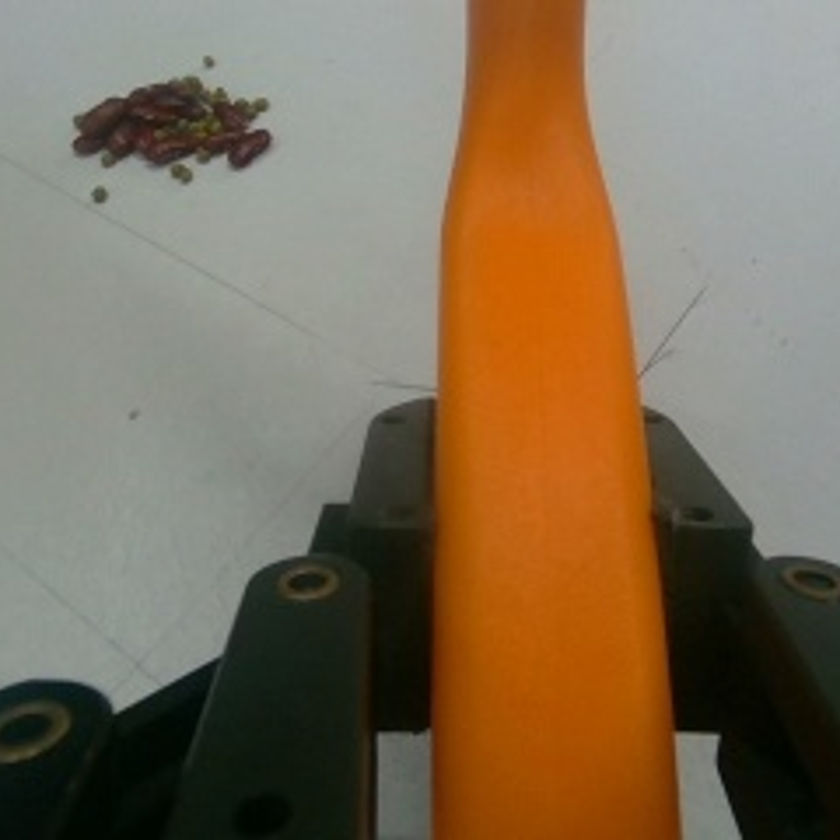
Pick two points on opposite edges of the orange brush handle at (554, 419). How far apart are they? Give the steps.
Actual size ≈ 2.2 cm
Edges: (439, 419), (638, 419)
Apparent size = 638 - 439 = 199 px
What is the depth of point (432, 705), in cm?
7.5
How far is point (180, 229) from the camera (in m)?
0.24
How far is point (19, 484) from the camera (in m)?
0.19
